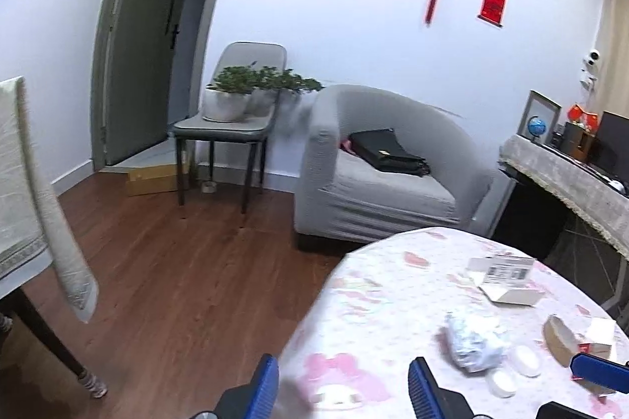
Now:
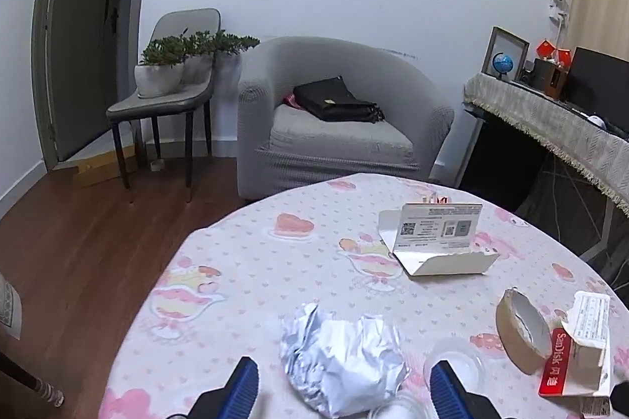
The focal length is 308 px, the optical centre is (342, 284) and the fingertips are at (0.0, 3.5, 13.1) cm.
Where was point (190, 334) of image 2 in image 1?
[374, 321]
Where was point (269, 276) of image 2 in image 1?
[412, 292]
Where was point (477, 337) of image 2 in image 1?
[534, 342]
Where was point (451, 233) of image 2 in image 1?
[515, 277]
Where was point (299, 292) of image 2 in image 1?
[433, 303]
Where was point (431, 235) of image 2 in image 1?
[504, 277]
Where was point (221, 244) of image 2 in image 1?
[374, 266]
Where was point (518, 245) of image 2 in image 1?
[553, 290]
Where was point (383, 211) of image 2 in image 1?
[472, 258]
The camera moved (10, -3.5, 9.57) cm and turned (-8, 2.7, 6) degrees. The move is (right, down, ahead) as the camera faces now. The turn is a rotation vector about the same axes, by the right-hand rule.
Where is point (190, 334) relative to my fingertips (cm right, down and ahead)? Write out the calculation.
Match in image 1: (374, 321)
Lens distortion: too large to triangulate
Depth by eye ≈ 15.5 cm
Right of the camera ≈ -8.5 cm
Down from the camera ≈ 2.8 cm
From the fingertips = (right, down, depth) − fingertips = (-8.5, 2.8, 15.5) − (0.0, 3.5, 13.1) = (-8.5, -0.7, 2.4) cm
Between the fingers? no
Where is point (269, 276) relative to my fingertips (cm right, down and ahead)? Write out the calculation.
Match in image 1: (412, 292)
Lens distortion: small
With the camera's turn undone = (412, 292) rotated by (8, -2.7, -6) degrees = (396, 242)
Parallax in x = 396 − 269 = 127 px
Pixels from centre = 396 − 342 = 54 px
Depth = (focal length × move right − pixels from centre × move ahead) ÷ parallax = (308 × 10 − 54 × 9.57) ÷ 127 = (3080 − 516.78) ÷ 127 = 2563.22 ÷ 127 = 20.2 cm
Right of the camera = (x − centre x) × depth ÷ focal length = (269 − 342) × 20.2 ÷ 308 = -4.8 cm
Down from the camera = (y − centre y) × depth ÷ focal length = (276 − 284) × 20.2 ÷ 308 = -0.5 cm
From the fingertips = (right, down, depth) − fingertips = (-4.8, -0.5, 20.2) − (0.0, 3.5, 13.1) = (-4.8, -4.0, 7.1) cm
Between the fingers? no
